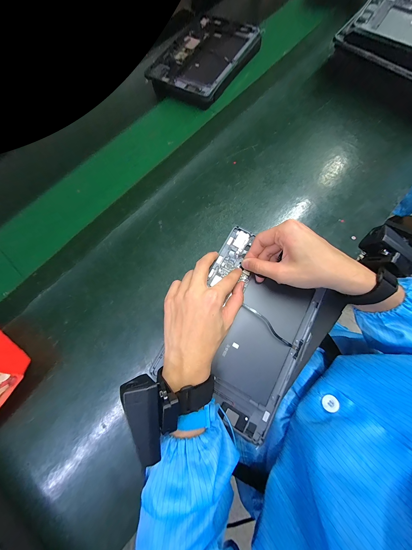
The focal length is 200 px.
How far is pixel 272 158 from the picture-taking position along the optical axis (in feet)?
1.300

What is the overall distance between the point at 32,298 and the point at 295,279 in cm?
40.3

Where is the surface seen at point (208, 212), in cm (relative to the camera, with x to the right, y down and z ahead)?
(0.6, -11.6, 36.8)

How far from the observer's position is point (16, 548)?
226 millimetres

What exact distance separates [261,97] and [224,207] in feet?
0.921

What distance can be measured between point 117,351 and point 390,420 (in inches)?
13.59

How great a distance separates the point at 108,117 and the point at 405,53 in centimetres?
60.4

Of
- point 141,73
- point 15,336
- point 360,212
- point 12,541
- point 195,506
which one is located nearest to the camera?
point 195,506

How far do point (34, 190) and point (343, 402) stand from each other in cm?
77.8

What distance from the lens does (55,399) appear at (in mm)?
283

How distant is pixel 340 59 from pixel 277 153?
241 mm

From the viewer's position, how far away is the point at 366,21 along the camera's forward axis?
0.370 meters

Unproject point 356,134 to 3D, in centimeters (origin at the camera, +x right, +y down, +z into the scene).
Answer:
(30.7, -28.6, 40.7)

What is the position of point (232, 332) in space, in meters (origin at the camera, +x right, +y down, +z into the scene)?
(0.038, 0.083, 0.289)

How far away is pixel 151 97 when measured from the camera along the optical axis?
47.4 centimetres

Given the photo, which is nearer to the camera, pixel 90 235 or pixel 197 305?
pixel 197 305

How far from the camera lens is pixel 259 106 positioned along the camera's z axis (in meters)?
0.426

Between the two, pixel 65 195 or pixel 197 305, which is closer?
pixel 197 305

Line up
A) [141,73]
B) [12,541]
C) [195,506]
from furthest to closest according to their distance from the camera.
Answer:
[141,73] > [12,541] > [195,506]

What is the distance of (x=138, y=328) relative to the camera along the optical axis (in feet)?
1.019

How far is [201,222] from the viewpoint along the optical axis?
361 mm

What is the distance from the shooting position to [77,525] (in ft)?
0.812

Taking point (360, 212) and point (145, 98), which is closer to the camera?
point (360, 212)
